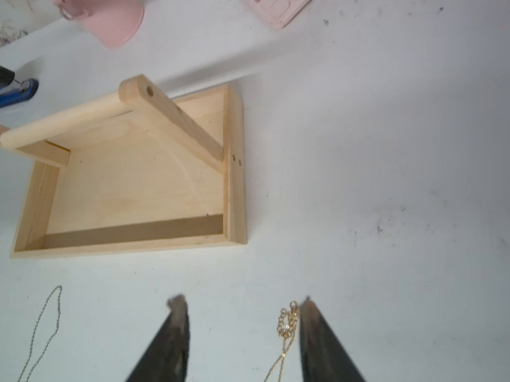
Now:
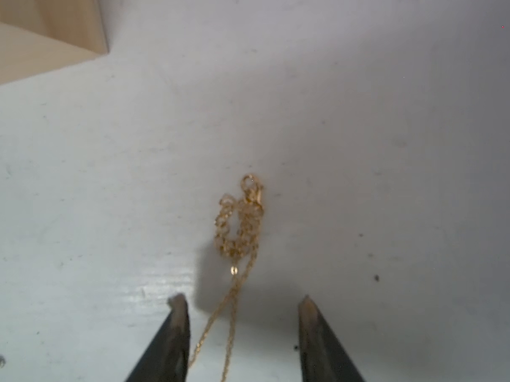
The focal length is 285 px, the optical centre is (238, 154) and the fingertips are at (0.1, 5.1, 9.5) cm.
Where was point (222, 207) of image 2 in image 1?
[281, 313]
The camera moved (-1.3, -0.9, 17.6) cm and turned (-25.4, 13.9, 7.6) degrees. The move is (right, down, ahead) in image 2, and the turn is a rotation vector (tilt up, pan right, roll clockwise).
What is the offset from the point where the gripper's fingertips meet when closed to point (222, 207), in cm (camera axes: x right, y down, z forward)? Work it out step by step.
Match in image 1: (281, 313)
Lens distortion: small, but non-square pixels can throw off triangulation
Depth by eye ≈ 9.9 cm
Right of the camera = (x − centre x) × depth / focal length = (222 − 238) × 9.9 / 285 = -0.6 cm
Down from the camera = (y − centre y) × depth / focal length = (207 − 154) × 9.9 / 285 = 1.8 cm
From the fingertips = (right, down, depth) − fingertips = (-0.6, 1.8, 9.9) − (0.1, 5.1, 9.5) = (-0.7, -3.3, 0.4) cm
Between the fingers? no
